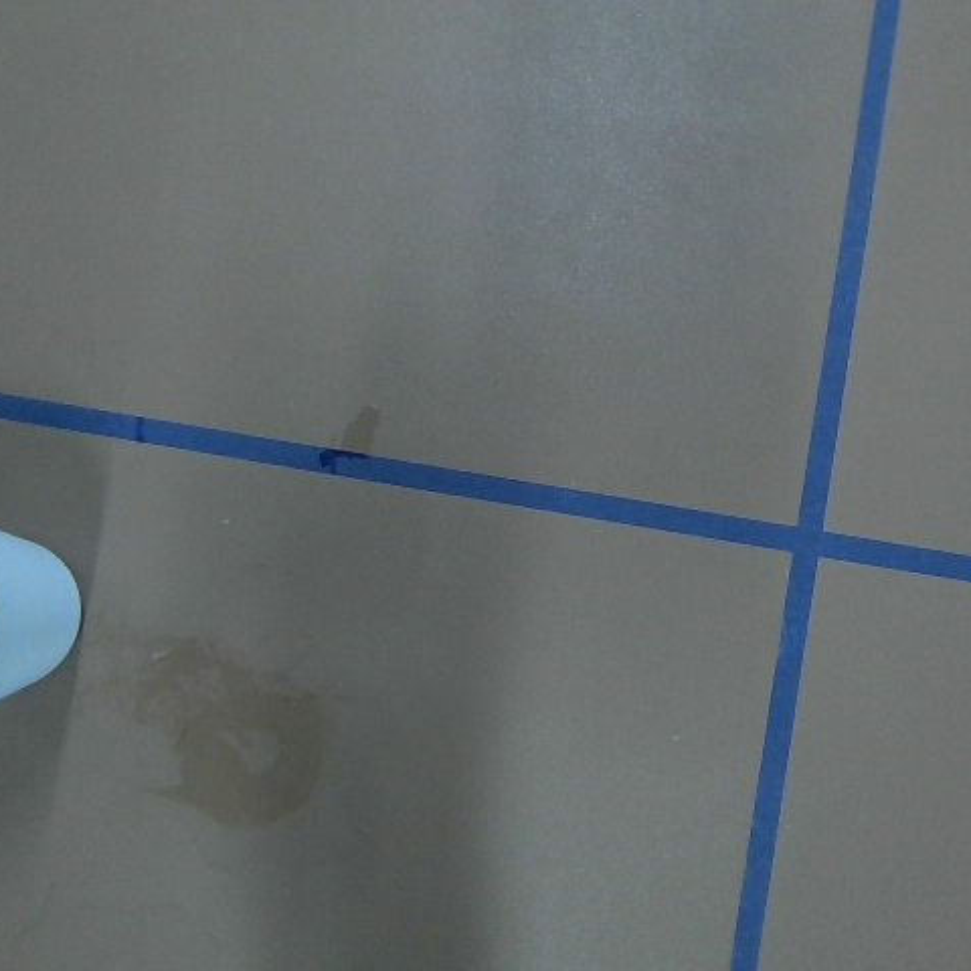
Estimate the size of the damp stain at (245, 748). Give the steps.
Physical size ~ 7.9 cm
Endpoints: (134, 694), (316, 783)
Apparent size = sqrt((316 - 134)**2 + (783 - 694)**2) = 203 px
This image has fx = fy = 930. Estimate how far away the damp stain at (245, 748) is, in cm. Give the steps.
Depth = focal length * physical size / apparent size = 930 * 7.9 / 203 = 36.2 cm
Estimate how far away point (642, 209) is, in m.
0.372
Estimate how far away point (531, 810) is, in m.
0.358
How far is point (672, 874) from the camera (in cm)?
35.5
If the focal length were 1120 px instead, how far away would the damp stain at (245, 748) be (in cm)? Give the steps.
Depth = focal length * physical size / apparent size = 1120 * 7.9 / 203 = 43.6 cm
